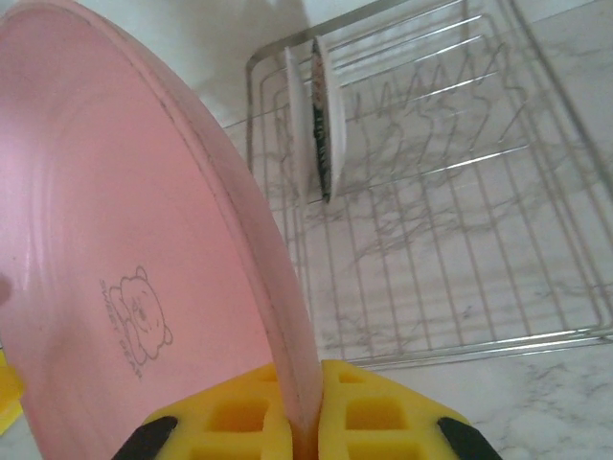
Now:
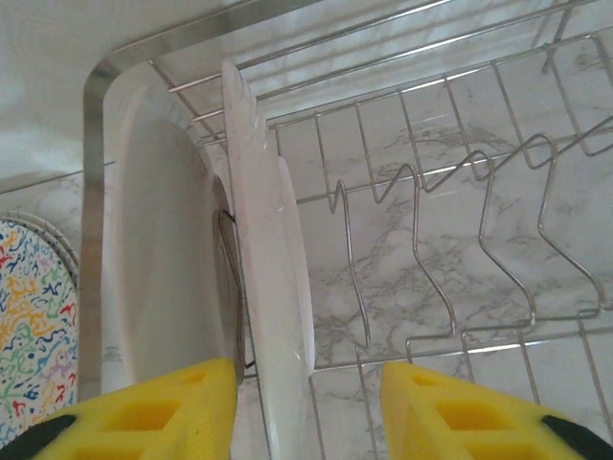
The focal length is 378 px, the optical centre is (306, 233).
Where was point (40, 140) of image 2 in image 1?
[207, 104]
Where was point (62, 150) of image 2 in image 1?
[215, 112]
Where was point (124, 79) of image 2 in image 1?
[260, 64]
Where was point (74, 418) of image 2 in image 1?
on the gripper
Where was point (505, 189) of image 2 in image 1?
[447, 111]
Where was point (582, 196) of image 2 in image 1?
[485, 110]
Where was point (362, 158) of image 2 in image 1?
[374, 105]
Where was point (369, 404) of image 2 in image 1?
[377, 218]
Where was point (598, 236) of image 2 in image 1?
[492, 126]
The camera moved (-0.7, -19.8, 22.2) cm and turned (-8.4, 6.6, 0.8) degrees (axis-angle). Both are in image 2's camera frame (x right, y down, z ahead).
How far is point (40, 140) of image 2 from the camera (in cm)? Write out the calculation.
Same point in image 1: (207, 104)
Lens distortion: small
With the camera's turn undone = (207, 104) rotated by (8.4, -6.6, -0.8) degrees = (148, 33)
Parallax in x = 148 - 40 = 108 px
Pixels from centre = 148 - 306 = -158 px
Depth = (focal length × move right - pixels from centre × move ahead) / parallax = (378 × (-0.7) - (-158) × 22.2) / 108 = (-264.6 - (-3507.6)) / 108 = 3243 / 108 = 30.0 cm
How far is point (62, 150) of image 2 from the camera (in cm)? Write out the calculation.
Same point in image 1: (215, 112)
Lens distortion: small
With the camera's turn undone = (215, 112) rotated by (8.4, -6.6, -0.8) degrees = (158, 43)
Parallax in y = 43 - 150 = -107 px
Pixels from centre = 43 - 233 = -190 px
Depth = (focal length × move down - pixels from centre × move ahead) / parallax = (378 × (-19.8) - (-190) × 22.2) / (-107) = (-7484.4 - (-4218)) / (-107) = -3266.4 / (-107) = 30.5 cm
